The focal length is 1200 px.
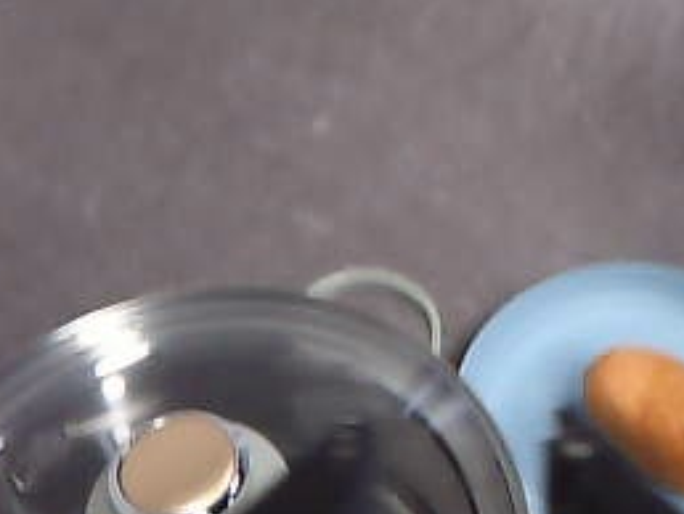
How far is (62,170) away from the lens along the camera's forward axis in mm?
785

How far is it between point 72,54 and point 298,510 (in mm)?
792

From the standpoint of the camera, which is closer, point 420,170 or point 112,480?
point 112,480

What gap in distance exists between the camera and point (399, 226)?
2.418ft

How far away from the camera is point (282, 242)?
733 millimetres

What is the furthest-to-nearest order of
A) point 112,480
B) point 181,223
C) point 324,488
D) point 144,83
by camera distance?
point 144,83
point 181,223
point 112,480
point 324,488

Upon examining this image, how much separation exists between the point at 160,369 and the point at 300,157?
283mm

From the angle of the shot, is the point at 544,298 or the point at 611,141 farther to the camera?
the point at 611,141

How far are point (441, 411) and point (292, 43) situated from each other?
1.391 feet

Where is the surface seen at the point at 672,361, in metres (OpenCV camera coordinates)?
(0.166, 0.053, 0.597)

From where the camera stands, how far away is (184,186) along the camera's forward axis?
0.769m

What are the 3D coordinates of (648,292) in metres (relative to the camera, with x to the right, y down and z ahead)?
(0.174, 0.021, 0.673)

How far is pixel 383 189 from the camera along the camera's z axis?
29.83 inches

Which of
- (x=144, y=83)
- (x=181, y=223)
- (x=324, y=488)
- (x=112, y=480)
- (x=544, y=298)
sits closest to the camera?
(x=324, y=488)

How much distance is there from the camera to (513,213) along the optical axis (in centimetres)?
73.7

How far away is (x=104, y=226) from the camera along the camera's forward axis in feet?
2.464

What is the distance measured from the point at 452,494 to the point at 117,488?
5.59 inches

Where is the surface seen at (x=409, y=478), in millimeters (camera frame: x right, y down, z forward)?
(29, 93, 509)

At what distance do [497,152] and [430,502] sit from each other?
1.071 feet

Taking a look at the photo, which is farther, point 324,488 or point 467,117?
point 467,117

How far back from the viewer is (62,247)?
0.741m

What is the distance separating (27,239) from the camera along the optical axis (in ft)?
2.449

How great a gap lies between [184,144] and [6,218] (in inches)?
4.63
